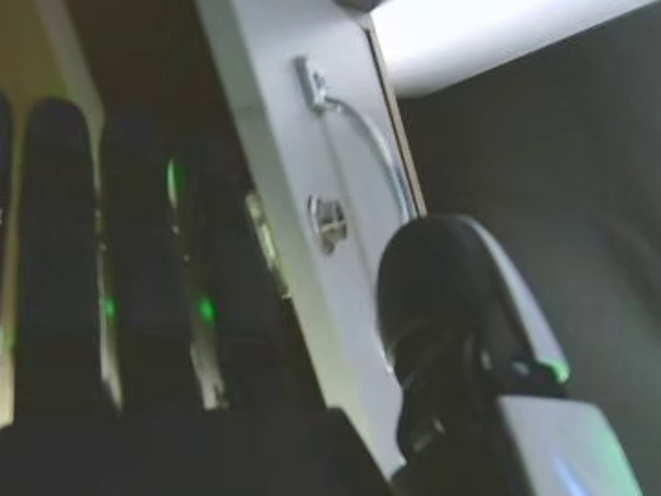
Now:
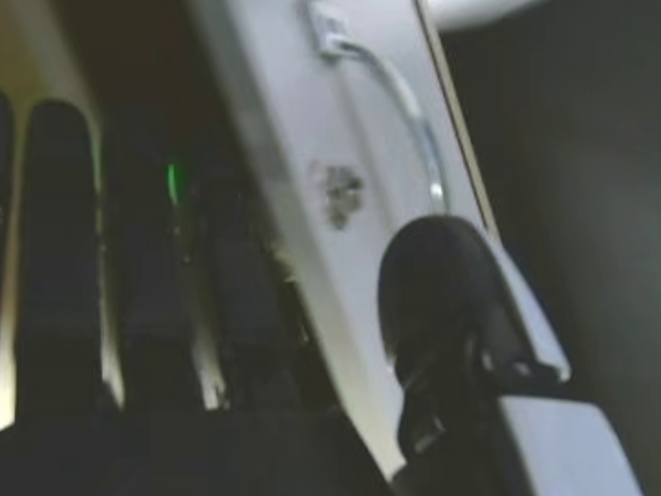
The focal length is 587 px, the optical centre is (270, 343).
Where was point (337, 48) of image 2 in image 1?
[325, 102]
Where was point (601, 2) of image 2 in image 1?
[531, 82]
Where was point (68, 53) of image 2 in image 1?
[91, 87]
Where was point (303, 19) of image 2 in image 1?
[298, 74]
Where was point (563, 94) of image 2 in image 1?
[496, 160]
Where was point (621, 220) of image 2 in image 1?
[547, 277]
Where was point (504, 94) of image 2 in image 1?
[444, 157]
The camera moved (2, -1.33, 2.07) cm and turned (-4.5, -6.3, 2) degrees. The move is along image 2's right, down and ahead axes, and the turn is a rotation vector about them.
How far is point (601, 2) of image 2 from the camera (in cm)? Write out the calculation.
In image 1: (531, 82)
Lens distortion: too large to triangulate
Depth: about 73.5 cm
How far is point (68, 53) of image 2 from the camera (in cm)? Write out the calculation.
In image 1: (91, 87)
Lens distortion: small
Corrected for the turn = (91, 87) rotated by (4.5, 6.3, -2) degrees = (145, 44)
Shift in x = 145 - 68 = 77 px
Pixels from centre = 145 - 270 = -125 px
Depth = (focal length * move right - pixels from centre * move ahead) / shift = (587 * 2 - (-125) * 2.07) / 77 = (1174 - (-258.75)) / 77 = 1432.75 / 77 = 18.6 cm
